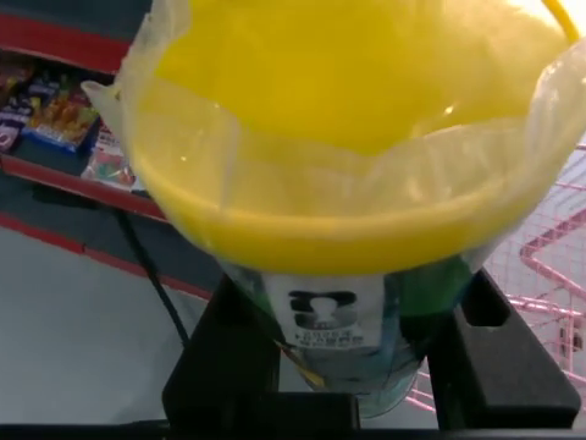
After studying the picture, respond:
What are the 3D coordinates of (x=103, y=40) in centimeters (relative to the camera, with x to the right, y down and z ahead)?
(-21.9, -20.8, 47.8)

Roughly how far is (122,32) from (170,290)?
2.991ft

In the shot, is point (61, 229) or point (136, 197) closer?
point (136, 197)

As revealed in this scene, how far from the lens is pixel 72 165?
926 millimetres

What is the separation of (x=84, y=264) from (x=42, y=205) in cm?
24.4

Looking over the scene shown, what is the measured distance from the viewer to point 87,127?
943 mm

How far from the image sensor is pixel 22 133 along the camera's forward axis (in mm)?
972

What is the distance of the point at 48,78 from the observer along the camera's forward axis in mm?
1061

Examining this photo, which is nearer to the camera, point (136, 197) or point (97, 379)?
point (136, 197)

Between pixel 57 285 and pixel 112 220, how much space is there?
27.9 cm

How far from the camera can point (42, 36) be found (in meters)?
0.509

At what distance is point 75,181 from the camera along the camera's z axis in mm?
919

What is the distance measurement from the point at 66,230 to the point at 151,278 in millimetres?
340

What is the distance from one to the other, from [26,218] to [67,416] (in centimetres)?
63.3

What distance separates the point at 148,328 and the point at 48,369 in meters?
0.312

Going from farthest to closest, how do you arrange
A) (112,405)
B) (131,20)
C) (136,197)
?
(112,405) > (136,197) > (131,20)

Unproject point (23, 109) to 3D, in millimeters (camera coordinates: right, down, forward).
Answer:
(-653, -269, 1012)

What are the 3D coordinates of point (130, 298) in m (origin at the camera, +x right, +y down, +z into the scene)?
(-0.502, 0.244, 1.271)

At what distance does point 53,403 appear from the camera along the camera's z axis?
1180 mm

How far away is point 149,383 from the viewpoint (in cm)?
116.7

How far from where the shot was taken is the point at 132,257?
1249 mm

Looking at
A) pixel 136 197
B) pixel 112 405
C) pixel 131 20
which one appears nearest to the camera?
pixel 131 20

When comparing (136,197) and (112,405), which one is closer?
(136,197)
